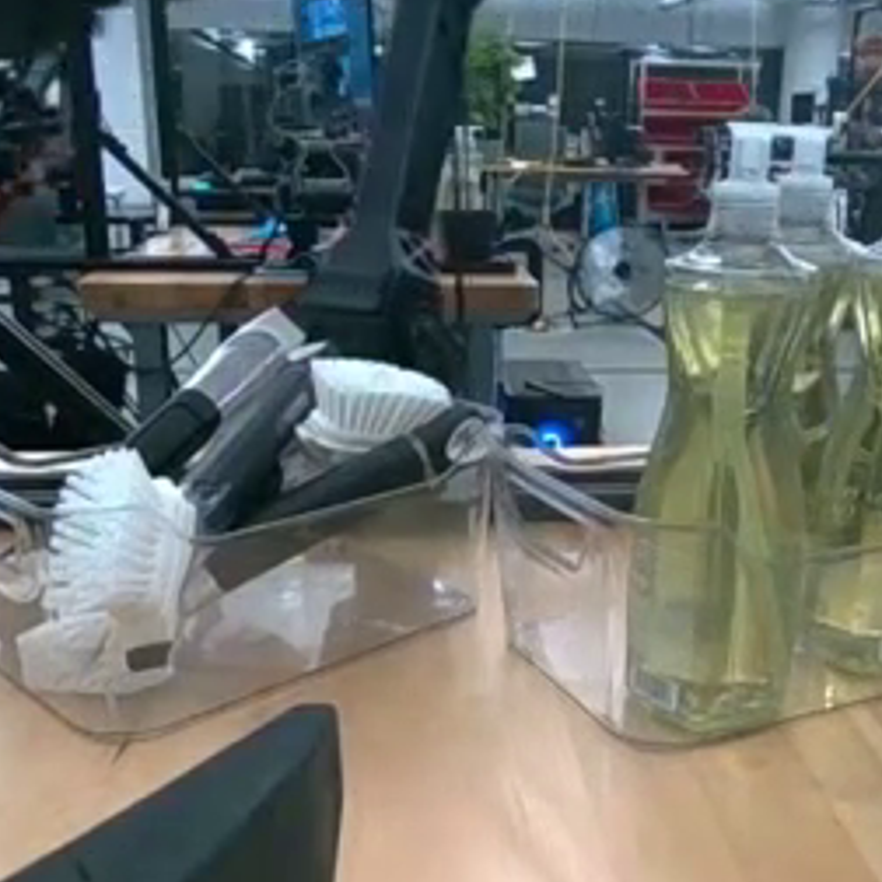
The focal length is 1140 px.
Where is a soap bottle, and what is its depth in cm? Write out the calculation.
Position in the image: (715, 586)
Edge pixels: (660, 424), (796, 436)
Size in pixels = sqrt((796 - 660)**2 + (436 - 424)**2) = 137 px
Real size ~ 5.8 cm
Distance from the camera = focal length * real size / size in pixels = 1140 * 5.8 / 137 = 48.3 cm
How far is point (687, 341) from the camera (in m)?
0.47
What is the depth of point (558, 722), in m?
0.53
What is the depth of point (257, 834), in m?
0.08
